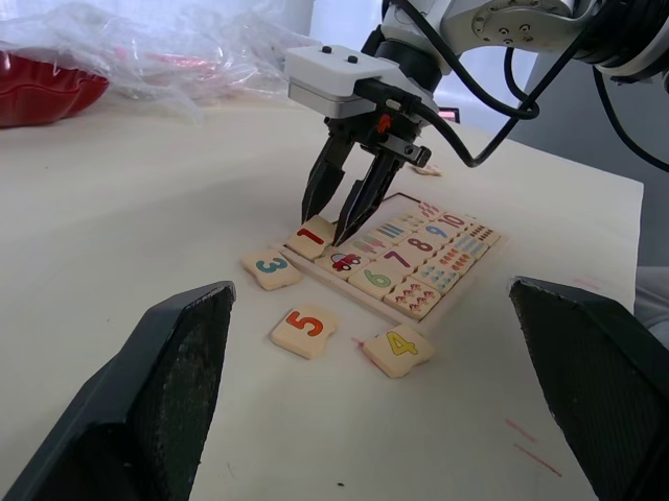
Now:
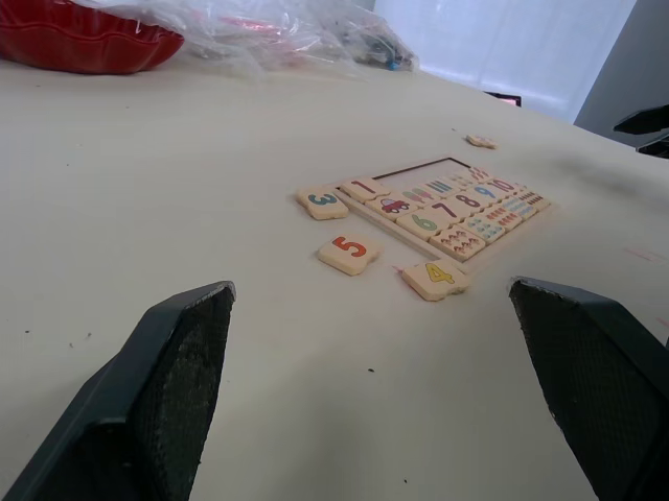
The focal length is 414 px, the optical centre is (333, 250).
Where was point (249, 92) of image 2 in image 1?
[185, 135]
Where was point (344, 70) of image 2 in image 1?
[284, 99]
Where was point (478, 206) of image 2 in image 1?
[430, 249]
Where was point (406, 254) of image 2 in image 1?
[364, 320]
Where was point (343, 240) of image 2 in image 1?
[297, 316]
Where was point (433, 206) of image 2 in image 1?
[385, 256]
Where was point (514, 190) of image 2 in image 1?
[465, 225]
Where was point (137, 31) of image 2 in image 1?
[54, 74]
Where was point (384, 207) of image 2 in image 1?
[334, 264]
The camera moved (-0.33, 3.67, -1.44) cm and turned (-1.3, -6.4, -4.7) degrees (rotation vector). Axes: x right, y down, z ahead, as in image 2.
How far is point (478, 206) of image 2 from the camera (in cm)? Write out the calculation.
Match in image 1: (430, 249)
Lens distortion: small
Without the rotation = (430, 249) rotated by (1.3, 6.4, 4.7) degrees = (480, 250)
Shift in y = 250 - 206 = 44 px
Pixels from centre = 250 - 250 = 0 px
Depth = (focal length * move down - pixels from centre * move ahead) / shift = (414 * 3.67 - 0 * (-1.44)) / 44 = (1519.38 - 0) / 44 = 1519.38 / 44 = 34.5 cm
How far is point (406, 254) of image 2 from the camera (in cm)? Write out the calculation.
Match in image 1: (364, 320)
Lens distortion: small
Without the rotation = (364, 320) rotated by (1.3, 6.4, 4.7) degrees = (405, 316)
Shift in y = 316 - 254 = 62 px
Pixels from centre = 316 - 250 = 66 px
Depth = (focal length * move down - pixels from centre * move ahead) / shift = (414 * 3.67 - 66 * (-1.44)) / 62 = (1519.38 - (-95.04)) / 62 = 1614.42 / 62 = 26.0 cm
